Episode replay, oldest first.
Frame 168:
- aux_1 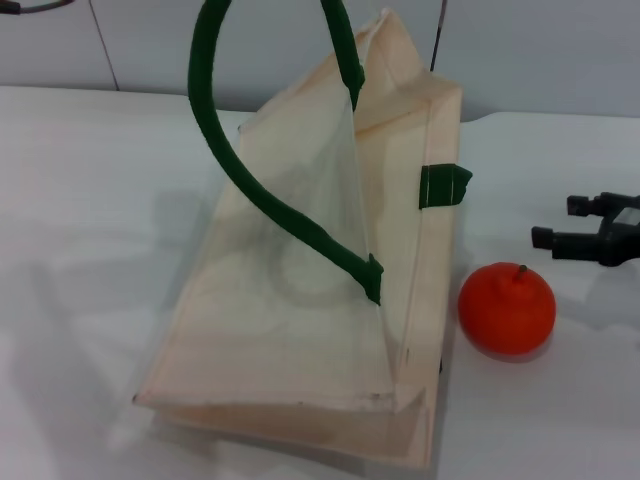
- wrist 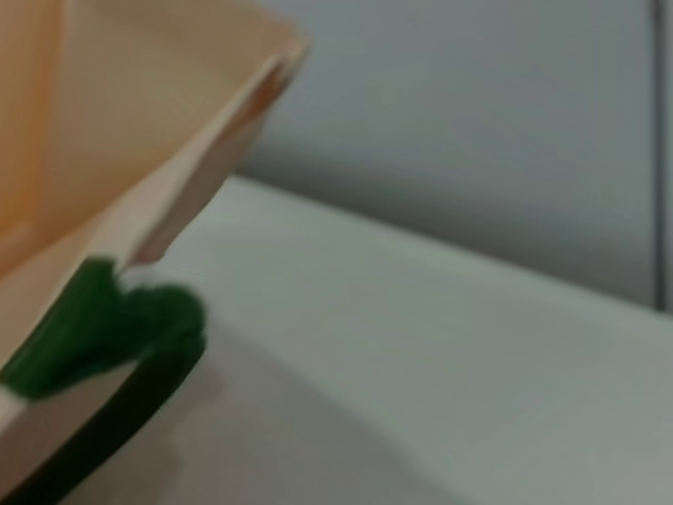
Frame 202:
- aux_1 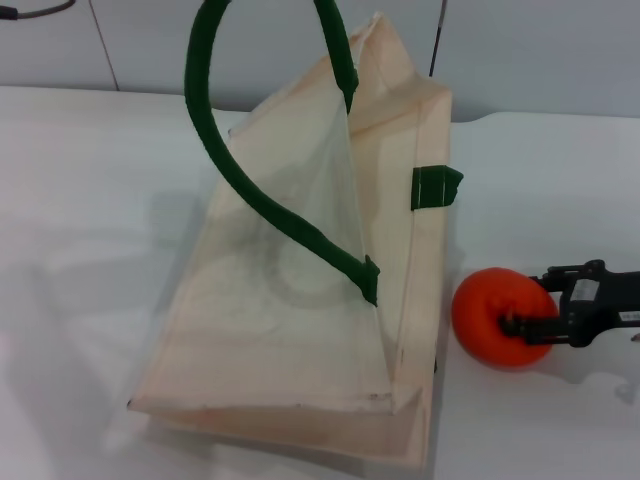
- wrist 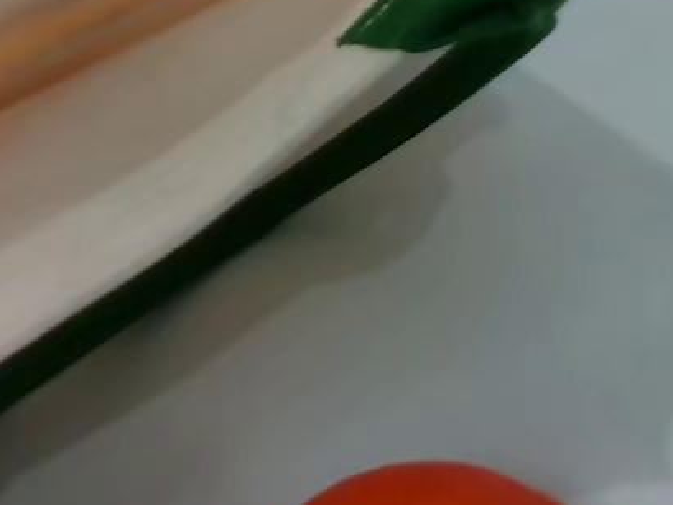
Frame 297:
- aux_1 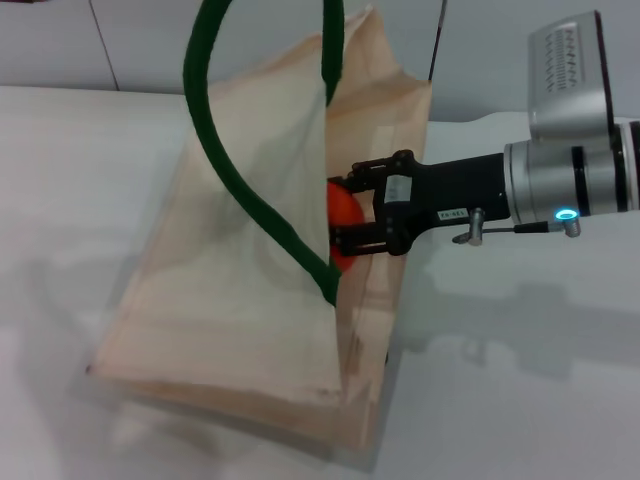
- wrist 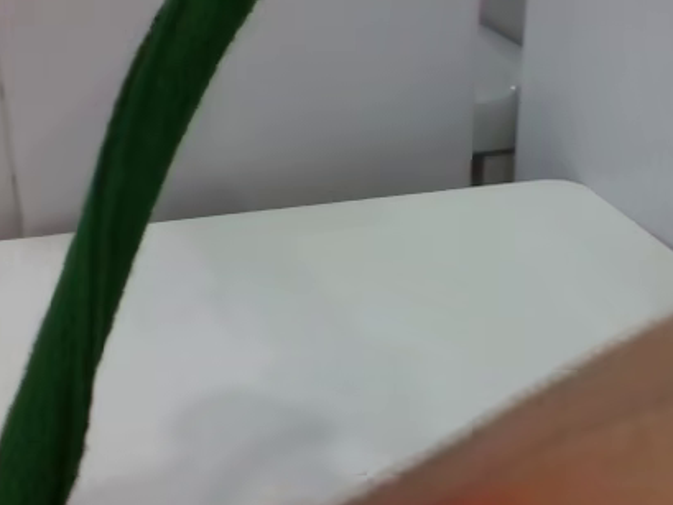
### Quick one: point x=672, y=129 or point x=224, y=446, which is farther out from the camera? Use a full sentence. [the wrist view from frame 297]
Of point x=224, y=446 and point x=672, y=129, the one sitting further away is point x=672, y=129.

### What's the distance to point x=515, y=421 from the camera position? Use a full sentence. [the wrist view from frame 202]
The depth at point x=515, y=421 is 11.2 in.

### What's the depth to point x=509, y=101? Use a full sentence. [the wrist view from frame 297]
The estimated depth of point x=509, y=101 from the camera is 34.2 in.

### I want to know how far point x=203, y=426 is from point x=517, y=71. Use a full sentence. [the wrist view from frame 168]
The actual distance between point x=203, y=426 and point x=517, y=71 is close to 8.0 in.

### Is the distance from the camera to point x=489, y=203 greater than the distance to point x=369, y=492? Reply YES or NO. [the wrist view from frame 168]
YES

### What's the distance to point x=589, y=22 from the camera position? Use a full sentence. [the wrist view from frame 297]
From where the picture was taken, point x=589, y=22 is about 29.5 in away.

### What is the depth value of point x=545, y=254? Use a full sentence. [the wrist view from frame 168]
As far as I can tell, point x=545, y=254 is 19.4 in from the camera.

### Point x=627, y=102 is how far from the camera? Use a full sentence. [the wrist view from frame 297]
The distance from the camera to point x=627, y=102 comes out to 28.2 in.

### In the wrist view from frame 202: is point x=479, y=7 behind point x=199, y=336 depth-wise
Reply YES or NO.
NO

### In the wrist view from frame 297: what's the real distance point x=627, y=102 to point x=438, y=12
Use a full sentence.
Taking depth into account, point x=627, y=102 and point x=438, y=12 are 6.2 in apart.

